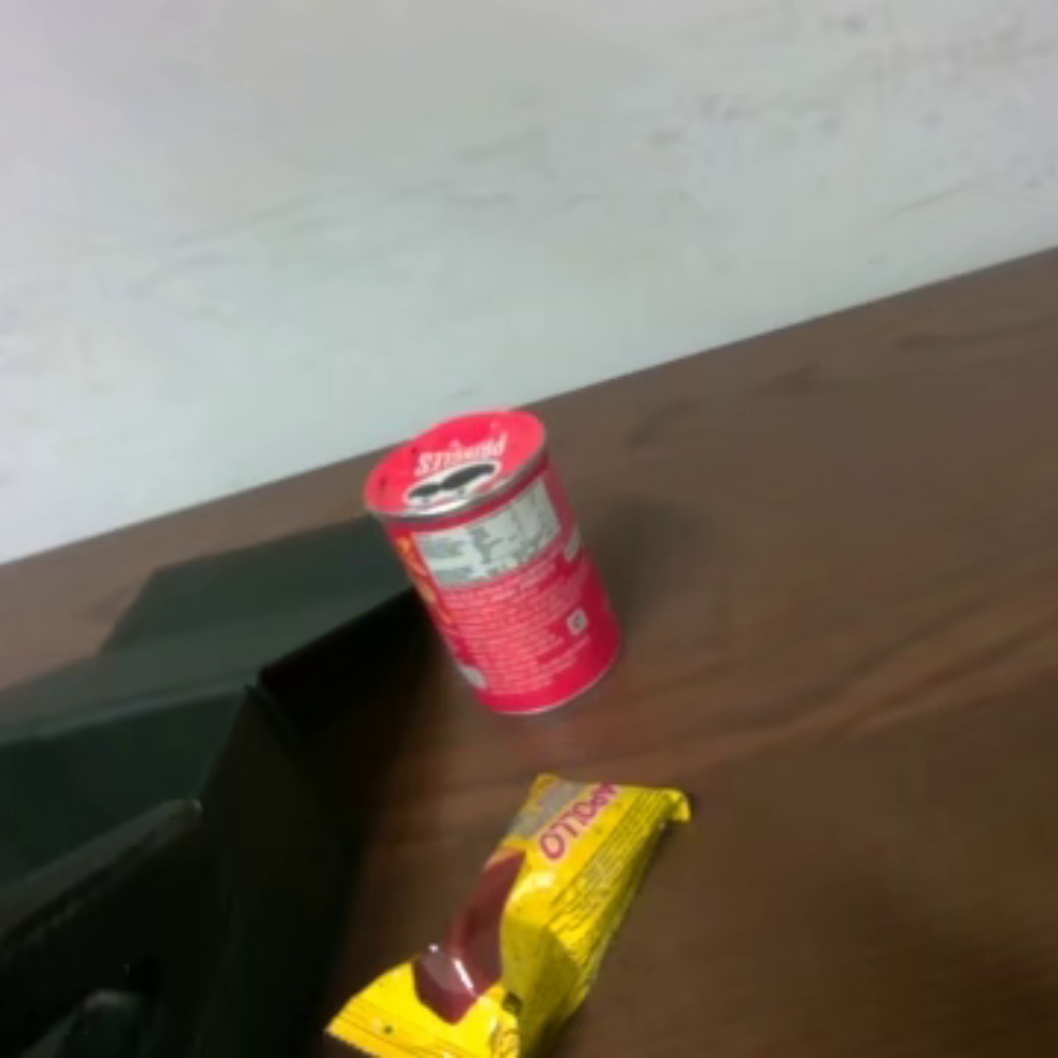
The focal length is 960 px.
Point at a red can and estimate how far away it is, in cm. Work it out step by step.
Location: (498, 565)
Endpoints: (434, 429), (581, 694)
Size in the image = √((581 − 434)² + (694 − 429)²) = 303 px
True size ≈ 11.9 cm
Depth = focal length × true size / size in the image = 960 × 11.9 / 303 = 37.7 cm
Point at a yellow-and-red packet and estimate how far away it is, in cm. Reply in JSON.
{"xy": [524, 912], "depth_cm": 27.1}
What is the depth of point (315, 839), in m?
0.322
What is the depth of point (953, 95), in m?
0.568
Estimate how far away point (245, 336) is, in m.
0.611
